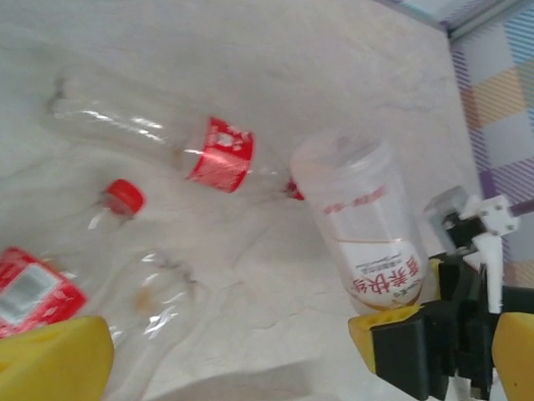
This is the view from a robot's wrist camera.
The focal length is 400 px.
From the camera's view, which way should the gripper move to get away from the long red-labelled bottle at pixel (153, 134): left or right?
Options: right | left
right
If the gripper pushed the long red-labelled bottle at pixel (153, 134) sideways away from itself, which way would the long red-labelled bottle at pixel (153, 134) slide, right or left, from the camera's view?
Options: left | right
left
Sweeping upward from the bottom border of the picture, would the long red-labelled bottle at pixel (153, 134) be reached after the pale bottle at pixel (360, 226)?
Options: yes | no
yes
